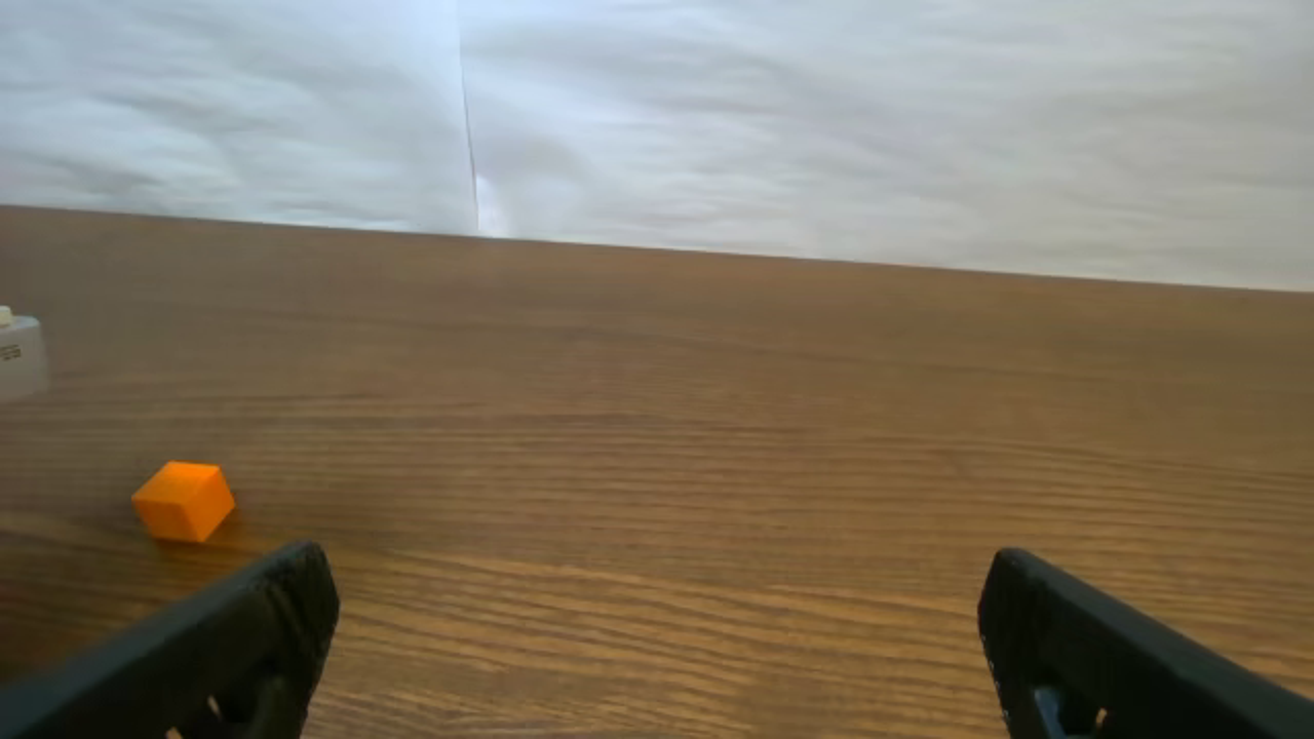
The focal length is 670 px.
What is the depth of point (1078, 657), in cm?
7.7
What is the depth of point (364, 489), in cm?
35.7
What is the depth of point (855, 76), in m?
0.541
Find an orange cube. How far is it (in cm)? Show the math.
Pixel: (185, 503)
Edges: (153, 532), (219, 470)
Apparent size = √((219 - 153)² + (532 - 470)²) = 91 px
Real size ≈ 4.1 cm
Distance = focal length × real size / apparent size = 670 × 4.1 / 91 = 30.2 cm
